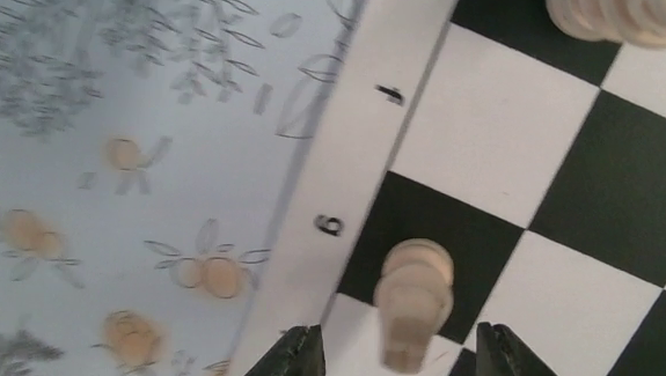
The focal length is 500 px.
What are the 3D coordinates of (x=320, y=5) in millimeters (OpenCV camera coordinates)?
(-3, -42, 116)

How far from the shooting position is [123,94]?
13.4 centimetres

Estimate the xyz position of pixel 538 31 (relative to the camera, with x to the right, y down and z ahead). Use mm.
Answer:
(45, -34, 105)

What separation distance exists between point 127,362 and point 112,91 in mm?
83

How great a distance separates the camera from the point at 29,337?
167 millimetres

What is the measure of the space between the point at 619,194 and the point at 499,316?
4.3 centimetres

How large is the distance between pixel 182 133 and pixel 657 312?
129 mm

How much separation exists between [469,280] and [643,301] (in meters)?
0.04

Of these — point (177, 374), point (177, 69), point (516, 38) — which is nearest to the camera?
point (516, 38)

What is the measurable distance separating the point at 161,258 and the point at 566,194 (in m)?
0.11

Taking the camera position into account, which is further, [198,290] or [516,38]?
[198,290]

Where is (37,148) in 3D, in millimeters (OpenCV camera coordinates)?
(-80, -11, 145)

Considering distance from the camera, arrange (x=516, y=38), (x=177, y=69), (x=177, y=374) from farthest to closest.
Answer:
(x=177, y=374) > (x=177, y=69) > (x=516, y=38)

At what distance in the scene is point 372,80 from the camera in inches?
4.59

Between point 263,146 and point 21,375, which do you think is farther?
point 21,375

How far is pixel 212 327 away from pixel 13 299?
0.06 m

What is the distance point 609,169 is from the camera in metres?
0.11

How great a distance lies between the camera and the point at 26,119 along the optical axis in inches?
5.64

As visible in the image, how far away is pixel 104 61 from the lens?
0.436ft

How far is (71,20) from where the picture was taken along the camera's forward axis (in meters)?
0.13

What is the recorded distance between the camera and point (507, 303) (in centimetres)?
12.6

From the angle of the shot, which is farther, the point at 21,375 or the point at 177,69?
the point at 21,375

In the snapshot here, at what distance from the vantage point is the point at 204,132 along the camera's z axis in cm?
13.2
